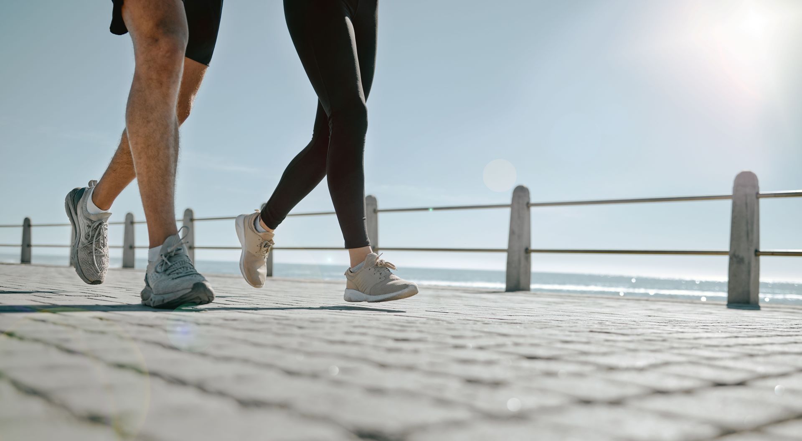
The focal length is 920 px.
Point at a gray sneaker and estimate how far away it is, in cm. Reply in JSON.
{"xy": [87, 237], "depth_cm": 263.5}
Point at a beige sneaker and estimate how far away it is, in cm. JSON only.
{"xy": [252, 250], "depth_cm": 275.3}
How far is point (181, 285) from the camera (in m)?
2.079
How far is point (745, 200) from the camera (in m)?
4.040
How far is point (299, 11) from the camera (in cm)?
259.5
